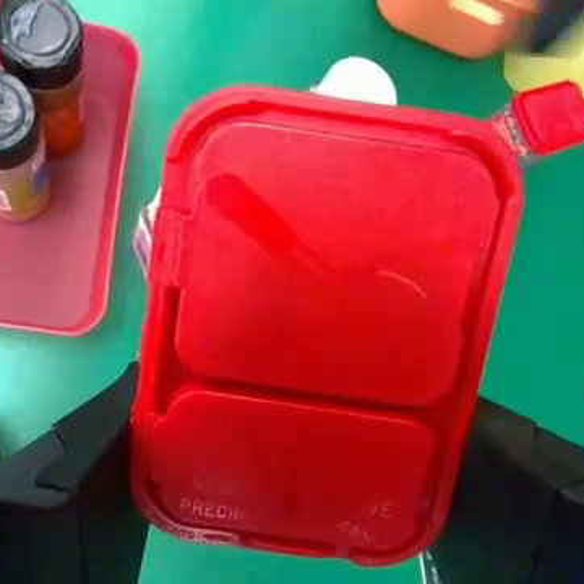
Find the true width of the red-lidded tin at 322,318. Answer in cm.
around 4.7 centimetres
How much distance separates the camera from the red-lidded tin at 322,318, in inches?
around 2.8 inches
